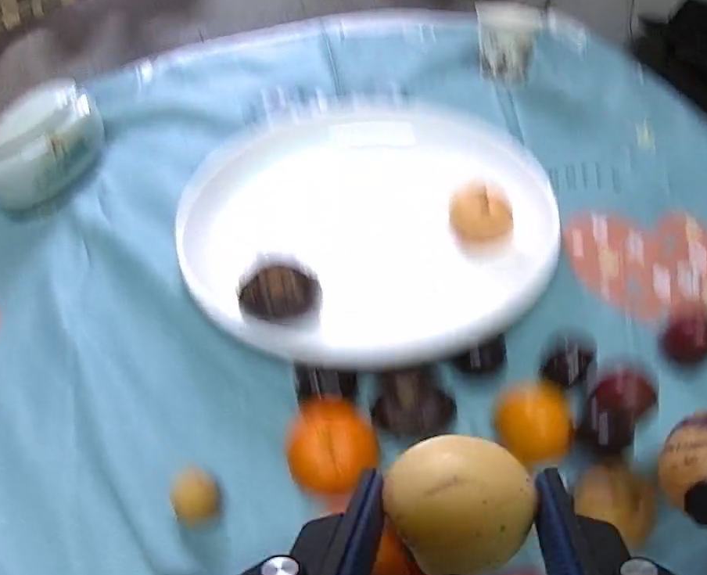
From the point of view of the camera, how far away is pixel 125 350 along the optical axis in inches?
11.14

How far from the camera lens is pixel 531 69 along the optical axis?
52.5cm

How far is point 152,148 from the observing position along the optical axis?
17.17 inches

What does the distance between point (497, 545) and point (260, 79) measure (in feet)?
1.74

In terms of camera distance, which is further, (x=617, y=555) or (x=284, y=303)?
(x=284, y=303)

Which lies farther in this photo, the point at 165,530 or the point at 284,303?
the point at 284,303

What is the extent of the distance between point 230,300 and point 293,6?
965 millimetres

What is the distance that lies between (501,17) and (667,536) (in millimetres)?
504

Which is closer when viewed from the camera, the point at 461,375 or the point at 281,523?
the point at 281,523

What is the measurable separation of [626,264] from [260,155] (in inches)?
11.52

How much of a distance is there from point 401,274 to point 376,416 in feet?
0.34

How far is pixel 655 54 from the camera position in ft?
3.47

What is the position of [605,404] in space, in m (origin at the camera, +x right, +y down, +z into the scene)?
(0.119, 0.054, 0.201)

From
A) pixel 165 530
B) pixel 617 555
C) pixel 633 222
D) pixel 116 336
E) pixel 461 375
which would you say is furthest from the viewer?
pixel 633 222

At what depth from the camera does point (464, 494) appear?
97 millimetres

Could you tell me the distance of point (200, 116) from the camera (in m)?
0.46

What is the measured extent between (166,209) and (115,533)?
0.811 ft

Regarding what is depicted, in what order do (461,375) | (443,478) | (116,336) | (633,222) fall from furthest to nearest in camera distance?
(633,222) > (116,336) > (461,375) > (443,478)

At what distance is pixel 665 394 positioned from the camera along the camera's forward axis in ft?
0.80

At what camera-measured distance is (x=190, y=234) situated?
0.31 m

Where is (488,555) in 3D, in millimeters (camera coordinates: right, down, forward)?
(29, 62, 95)

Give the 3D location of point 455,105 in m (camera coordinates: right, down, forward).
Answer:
(0.095, -0.188, 0.458)

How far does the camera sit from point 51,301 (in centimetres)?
31.3
